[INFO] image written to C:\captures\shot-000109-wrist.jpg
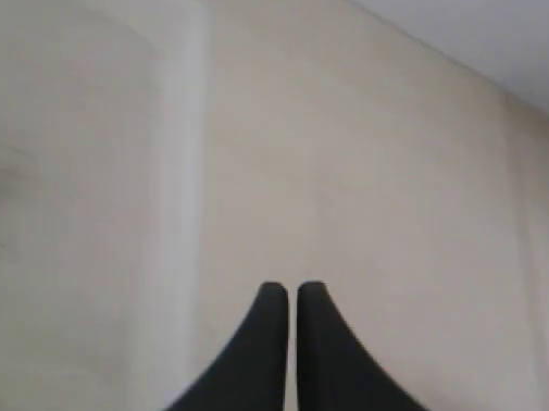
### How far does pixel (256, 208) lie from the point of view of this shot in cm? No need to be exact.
About 46 cm

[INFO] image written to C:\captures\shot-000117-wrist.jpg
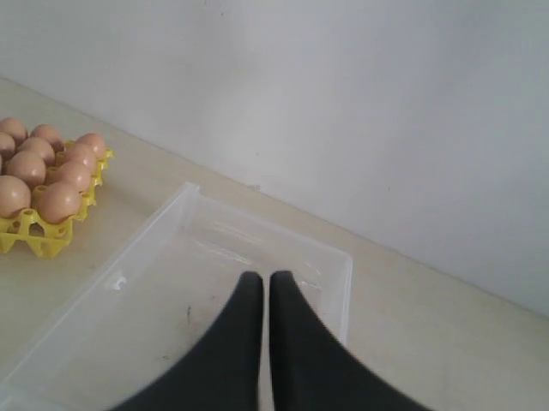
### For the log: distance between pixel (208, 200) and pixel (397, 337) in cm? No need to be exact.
About 30 cm

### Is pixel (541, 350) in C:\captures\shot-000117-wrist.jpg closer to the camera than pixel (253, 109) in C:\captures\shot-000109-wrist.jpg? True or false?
False

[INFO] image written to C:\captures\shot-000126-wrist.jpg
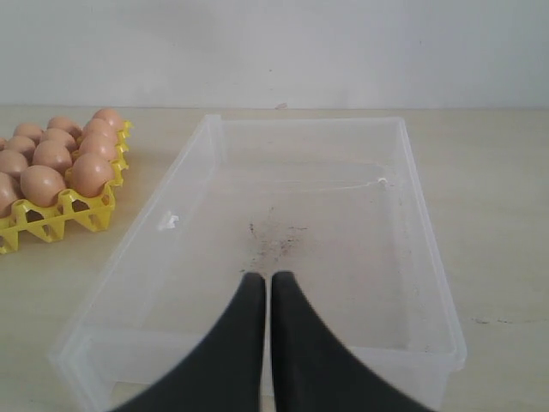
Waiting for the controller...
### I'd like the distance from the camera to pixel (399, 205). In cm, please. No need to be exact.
About 45 cm

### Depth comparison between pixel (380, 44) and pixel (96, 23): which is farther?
Pixel (96, 23)

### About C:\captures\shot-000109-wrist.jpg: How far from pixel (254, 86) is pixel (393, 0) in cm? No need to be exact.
About 20 cm

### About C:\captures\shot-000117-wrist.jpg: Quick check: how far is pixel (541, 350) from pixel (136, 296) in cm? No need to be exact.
About 55 cm

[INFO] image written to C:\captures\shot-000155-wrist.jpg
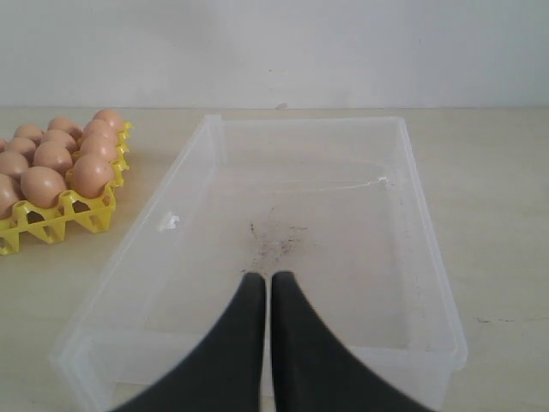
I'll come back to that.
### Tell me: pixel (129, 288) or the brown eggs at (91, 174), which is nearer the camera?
Pixel (129, 288)

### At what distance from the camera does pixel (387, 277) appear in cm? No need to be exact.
About 36 cm

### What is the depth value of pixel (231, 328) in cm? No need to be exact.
About 9 cm

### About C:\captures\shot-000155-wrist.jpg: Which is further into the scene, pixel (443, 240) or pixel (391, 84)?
Pixel (391, 84)

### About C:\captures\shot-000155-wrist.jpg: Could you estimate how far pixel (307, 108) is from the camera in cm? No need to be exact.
About 69 cm

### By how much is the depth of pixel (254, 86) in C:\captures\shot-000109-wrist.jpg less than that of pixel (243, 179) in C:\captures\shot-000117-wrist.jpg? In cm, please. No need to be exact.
23 cm

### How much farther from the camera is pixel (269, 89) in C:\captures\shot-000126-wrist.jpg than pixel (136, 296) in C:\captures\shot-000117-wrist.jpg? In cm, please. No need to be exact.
22 cm

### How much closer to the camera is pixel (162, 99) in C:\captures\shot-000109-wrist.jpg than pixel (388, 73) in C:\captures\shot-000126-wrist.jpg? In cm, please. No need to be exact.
16 cm

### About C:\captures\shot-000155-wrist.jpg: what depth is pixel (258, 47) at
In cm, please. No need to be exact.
About 65 cm

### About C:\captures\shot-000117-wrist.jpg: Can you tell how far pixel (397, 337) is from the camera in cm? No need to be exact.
About 53 cm

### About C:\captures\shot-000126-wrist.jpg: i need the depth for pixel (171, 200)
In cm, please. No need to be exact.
About 43 cm

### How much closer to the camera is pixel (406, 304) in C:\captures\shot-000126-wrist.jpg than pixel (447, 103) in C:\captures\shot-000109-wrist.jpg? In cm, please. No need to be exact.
29 cm

